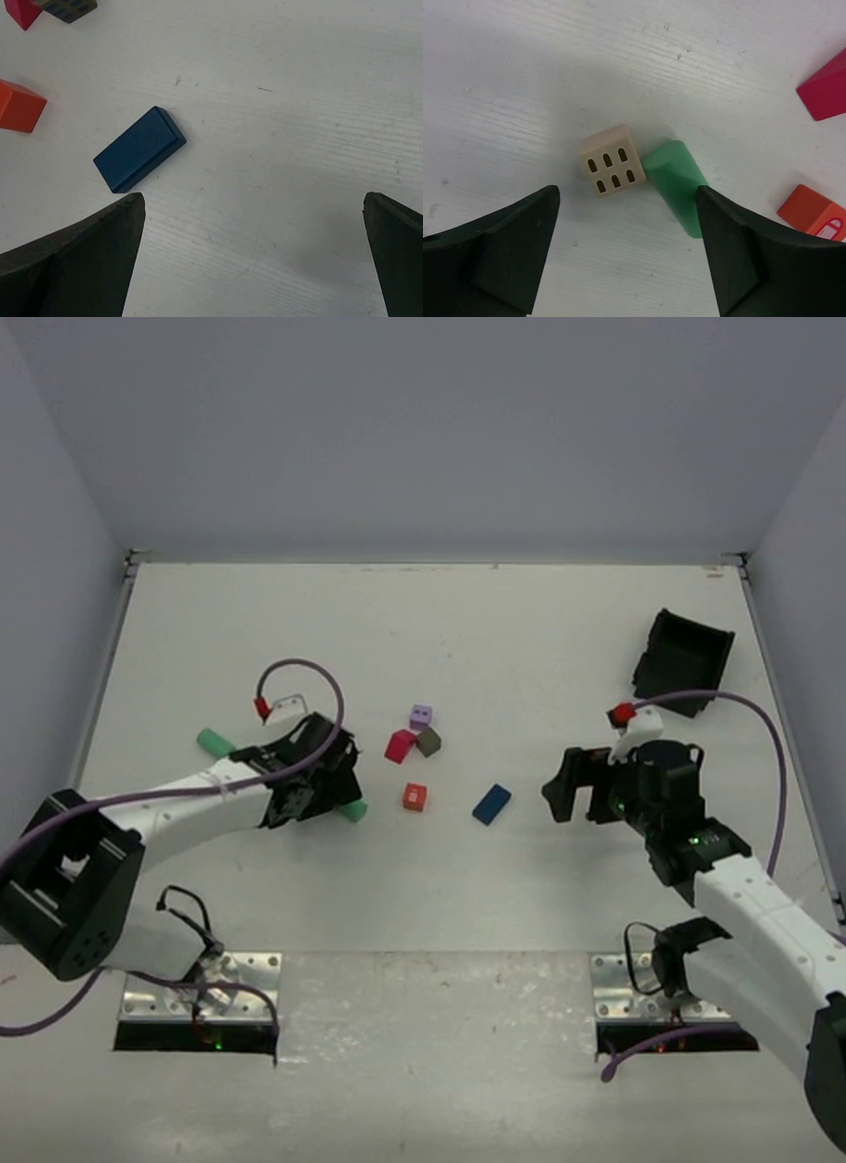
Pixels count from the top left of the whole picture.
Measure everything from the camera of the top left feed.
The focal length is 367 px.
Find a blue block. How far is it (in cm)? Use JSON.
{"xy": [140, 150], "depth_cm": 23.6}
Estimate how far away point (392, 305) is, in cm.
11.9
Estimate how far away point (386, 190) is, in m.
0.21
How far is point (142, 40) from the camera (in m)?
0.26
